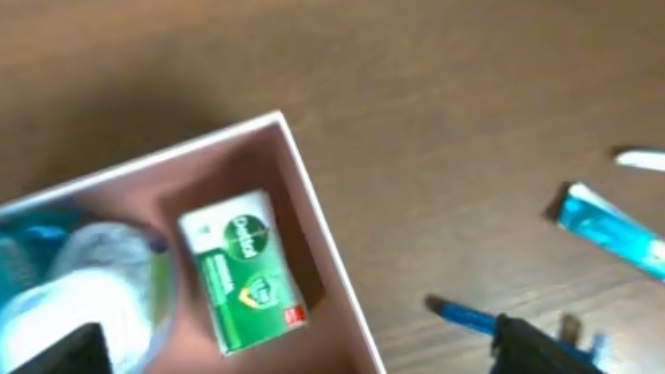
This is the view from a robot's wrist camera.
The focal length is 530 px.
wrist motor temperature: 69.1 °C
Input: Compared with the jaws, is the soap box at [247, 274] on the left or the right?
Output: Left
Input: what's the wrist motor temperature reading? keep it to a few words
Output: 69.1 °c
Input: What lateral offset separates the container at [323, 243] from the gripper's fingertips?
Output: 8 mm right
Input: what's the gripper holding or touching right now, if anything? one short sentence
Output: it doesn't seem to be holding anything.
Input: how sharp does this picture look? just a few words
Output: fairly blurry and soft
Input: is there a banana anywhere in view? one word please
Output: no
